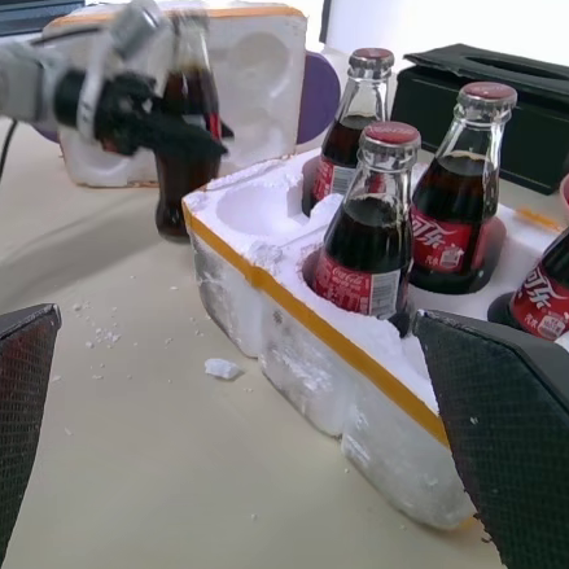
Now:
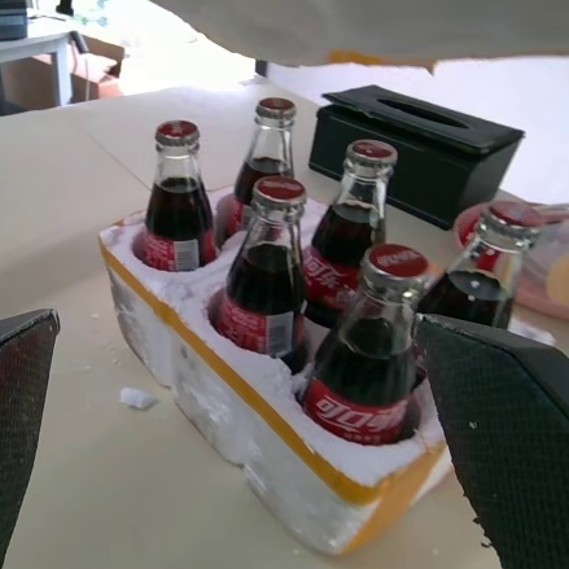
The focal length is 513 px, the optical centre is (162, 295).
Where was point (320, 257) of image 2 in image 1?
[423, 215]
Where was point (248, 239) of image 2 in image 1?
[350, 191]
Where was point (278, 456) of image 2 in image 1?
[388, 423]
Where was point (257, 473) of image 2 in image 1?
[360, 443]
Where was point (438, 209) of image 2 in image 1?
[539, 172]
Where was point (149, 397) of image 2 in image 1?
[236, 367]
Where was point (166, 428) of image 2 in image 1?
[255, 399]
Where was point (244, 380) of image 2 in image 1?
[350, 341]
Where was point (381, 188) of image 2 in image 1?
[497, 135]
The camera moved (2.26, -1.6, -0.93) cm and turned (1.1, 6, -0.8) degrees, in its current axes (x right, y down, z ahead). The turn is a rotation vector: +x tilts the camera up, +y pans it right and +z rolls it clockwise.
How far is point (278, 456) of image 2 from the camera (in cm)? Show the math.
In image 1: (388, 423)
Lens distortion: small
With the camera's turn undone = (388, 423) rotated by (-1.1, -6, 0.8) degrees = (326, 431)
Disparity in x = 326 − 278 = 48 px
Pixels from centre = 326 − 162 = 164 px
Depth = (focal length × move right − pixels from centre × move ahead) / disparity = (513 × 2.26 − 164 × (-0.93)) / 48 = (1159.38 − (-152.52)) / 48 = 1311.9 / 48 = 27.3 cm
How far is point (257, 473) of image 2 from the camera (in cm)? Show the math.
In image 1: (360, 443)
Lens distortion: small
With the camera's turn undone = (360, 443) rotated by (-1.1, -6, 0.8) degrees = (299, 451)
Disparity in x = 299 − 257 = 42 px
Pixels from centre = 299 − 162 = 137 px
Depth = (focal length × move right − pixels from centre × move ahead) / disparity = (513 × 2.26 − 137 × (-0.93)) / 42 = (1159.38 − (-127.41)) / 42 = 1286.79 / 42 = 30.6 cm
